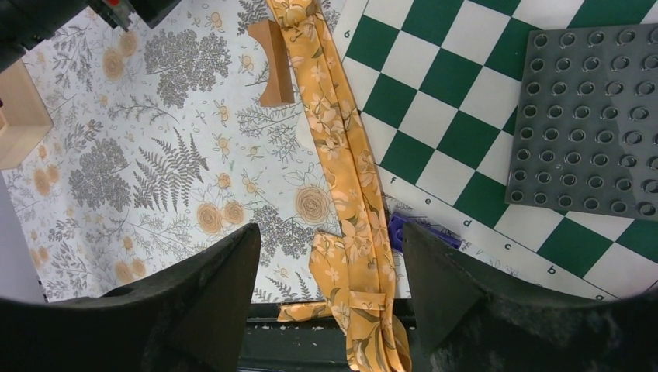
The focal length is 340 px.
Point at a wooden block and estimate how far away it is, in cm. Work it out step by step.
Position in the image: (277, 96)
Edge pixels: (263, 21), (278, 105)
Span in pixels = sqrt((278 - 263)^2 + (105 - 21)^2) = 85 px
Physical span: about 7.6 cm
Depth = focal length * physical span / span in pixels = 340 * 7.6 / 85 = 30.4 cm
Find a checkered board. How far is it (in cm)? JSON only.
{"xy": [432, 52], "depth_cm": 27.4}
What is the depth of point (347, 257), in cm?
33.5
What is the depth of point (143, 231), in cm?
47.3
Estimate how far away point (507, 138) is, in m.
0.265
